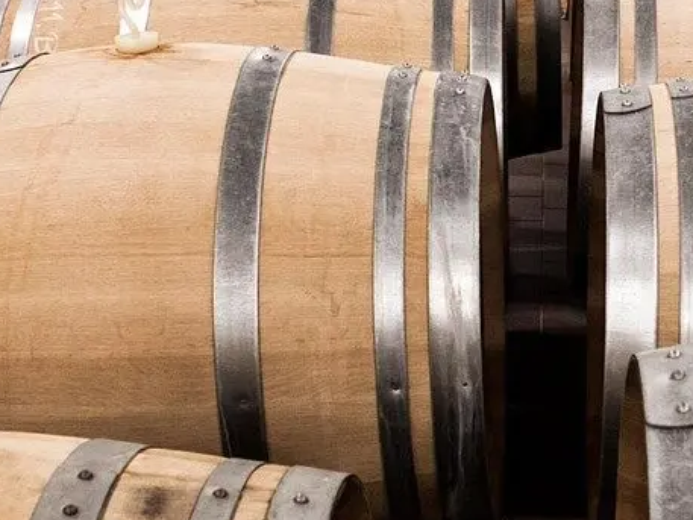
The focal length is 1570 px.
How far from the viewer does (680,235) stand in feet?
8.07

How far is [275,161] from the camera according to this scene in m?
2.62

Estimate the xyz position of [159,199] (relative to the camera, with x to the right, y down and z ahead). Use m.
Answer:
(-0.30, -0.10, 2.57)

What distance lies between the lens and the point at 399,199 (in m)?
2.58

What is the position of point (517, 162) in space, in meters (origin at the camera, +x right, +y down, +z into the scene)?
(0.67, -0.38, 6.09)

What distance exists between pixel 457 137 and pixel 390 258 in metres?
0.29

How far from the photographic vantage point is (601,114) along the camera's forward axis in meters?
2.74

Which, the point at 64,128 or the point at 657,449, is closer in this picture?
the point at 657,449

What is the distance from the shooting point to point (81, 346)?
2519mm

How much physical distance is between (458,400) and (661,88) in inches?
26.9

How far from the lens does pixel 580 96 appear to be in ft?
11.8

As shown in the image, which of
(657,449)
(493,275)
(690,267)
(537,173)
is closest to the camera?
(657,449)

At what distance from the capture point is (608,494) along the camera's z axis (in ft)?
8.70

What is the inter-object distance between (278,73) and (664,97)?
2.23ft

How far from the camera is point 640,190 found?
2.51 meters

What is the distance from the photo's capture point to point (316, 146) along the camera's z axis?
2.65 meters

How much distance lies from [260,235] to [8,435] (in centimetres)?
54

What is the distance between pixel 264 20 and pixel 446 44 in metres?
0.41

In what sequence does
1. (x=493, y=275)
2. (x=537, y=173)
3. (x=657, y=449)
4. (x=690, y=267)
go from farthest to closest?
(x=537, y=173)
(x=493, y=275)
(x=690, y=267)
(x=657, y=449)

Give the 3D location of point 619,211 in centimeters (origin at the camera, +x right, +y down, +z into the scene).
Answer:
(44, -8, 250)

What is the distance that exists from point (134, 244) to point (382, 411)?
0.47 metres

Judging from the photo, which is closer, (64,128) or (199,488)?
(199,488)

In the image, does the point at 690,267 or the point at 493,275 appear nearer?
the point at 690,267
